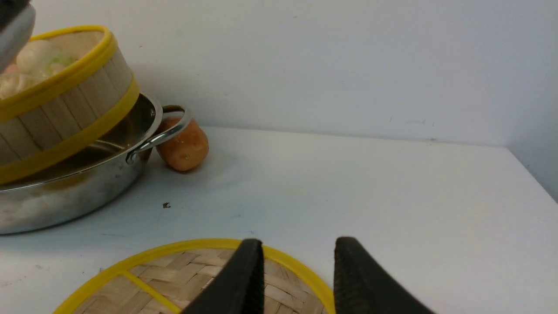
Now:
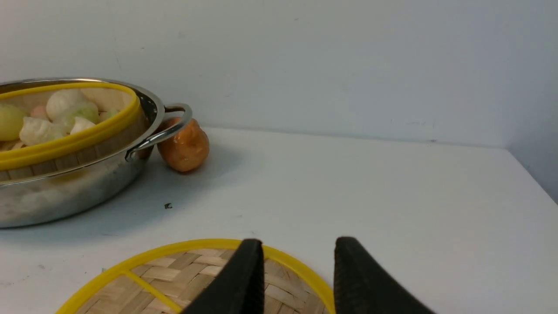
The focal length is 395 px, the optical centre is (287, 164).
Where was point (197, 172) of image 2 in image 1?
[197, 171]
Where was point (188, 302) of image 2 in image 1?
[186, 302]
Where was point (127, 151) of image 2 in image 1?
[128, 153]
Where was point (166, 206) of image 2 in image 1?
[165, 205]
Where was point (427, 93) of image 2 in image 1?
[427, 92]
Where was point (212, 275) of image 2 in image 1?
[211, 275]
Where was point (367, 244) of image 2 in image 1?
[366, 244]
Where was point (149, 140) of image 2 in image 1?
[149, 142]
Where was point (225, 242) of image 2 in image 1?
[224, 242]
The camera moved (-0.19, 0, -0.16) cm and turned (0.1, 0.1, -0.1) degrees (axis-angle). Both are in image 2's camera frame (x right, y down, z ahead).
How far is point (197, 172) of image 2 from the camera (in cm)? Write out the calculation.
Same point in image 1: (197, 171)
Lens distortion: small
Corrected for the turn = (197, 171) rotated by (-0.1, -0.1, 0.1) degrees = (196, 172)
Parallax in x = 196 - 197 = -1 px, too small to triangulate
Depth ~ 48.1 cm
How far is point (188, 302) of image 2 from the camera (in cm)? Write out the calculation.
Same point in image 1: (186, 302)
Lens distortion: small
Corrected for the turn = (186, 302) rotated by (-0.1, -0.1, 0.1) degrees = (185, 303)
Parallax in x = 185 - 188 = -3 px, too small to triangulate
Depth ~ 28.5 cm
